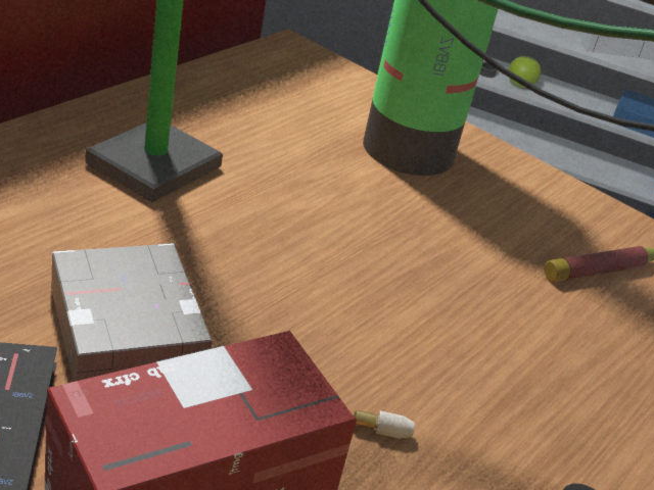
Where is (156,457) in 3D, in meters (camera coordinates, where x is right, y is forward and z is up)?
(-0.072, 0.435, -0.090)

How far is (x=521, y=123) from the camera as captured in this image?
8.733 feet

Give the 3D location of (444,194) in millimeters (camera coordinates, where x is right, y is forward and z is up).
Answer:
(90, 789, 39)

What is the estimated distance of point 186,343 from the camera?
560 mm

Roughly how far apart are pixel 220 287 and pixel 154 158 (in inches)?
5.13

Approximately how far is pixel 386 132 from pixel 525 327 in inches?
8.06

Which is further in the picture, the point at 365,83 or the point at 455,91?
the point at 365,83

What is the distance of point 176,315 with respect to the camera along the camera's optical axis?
576 millimetres

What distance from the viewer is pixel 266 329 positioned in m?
0.625

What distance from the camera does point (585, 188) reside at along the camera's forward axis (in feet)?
2.743

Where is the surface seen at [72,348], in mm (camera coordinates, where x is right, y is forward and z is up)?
(-137, 555, -56)

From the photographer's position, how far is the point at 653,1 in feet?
1.604

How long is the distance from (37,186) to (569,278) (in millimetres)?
373

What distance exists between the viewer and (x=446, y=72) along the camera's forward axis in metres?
0.754

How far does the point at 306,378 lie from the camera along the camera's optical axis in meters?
0.491

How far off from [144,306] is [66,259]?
0.194ft

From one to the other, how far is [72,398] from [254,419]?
0.081 meters

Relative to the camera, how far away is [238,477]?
45.5cm

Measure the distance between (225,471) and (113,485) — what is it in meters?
0.050
